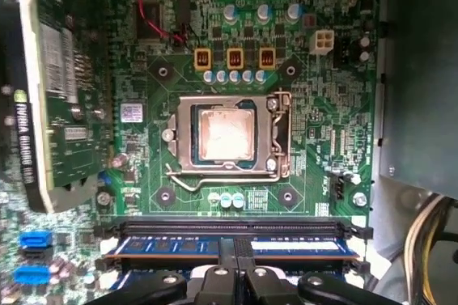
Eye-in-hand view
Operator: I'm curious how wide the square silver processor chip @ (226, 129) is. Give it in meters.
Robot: 0.032 m
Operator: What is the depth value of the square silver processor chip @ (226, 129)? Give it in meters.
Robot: 0.187 m
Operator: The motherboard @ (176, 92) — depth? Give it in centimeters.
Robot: 19.0 cm
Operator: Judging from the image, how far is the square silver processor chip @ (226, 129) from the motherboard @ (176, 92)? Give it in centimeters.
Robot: 3.7 cm
